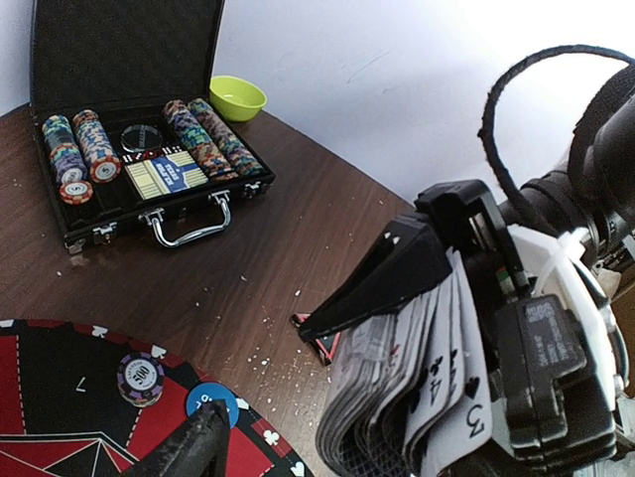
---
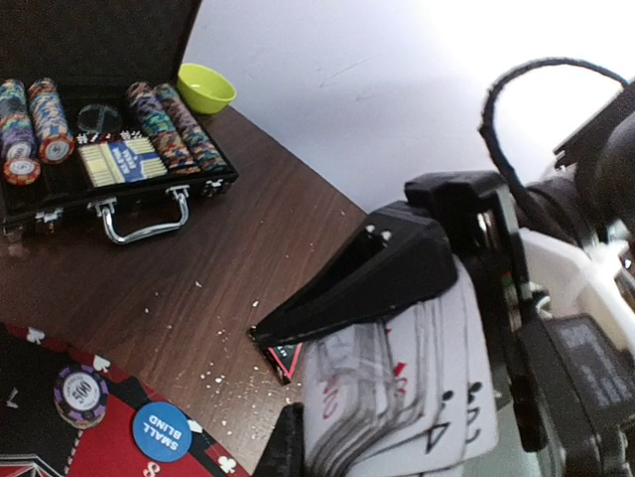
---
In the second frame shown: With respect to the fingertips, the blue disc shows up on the left side of the frame.
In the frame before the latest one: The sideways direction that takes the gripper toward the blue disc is left.
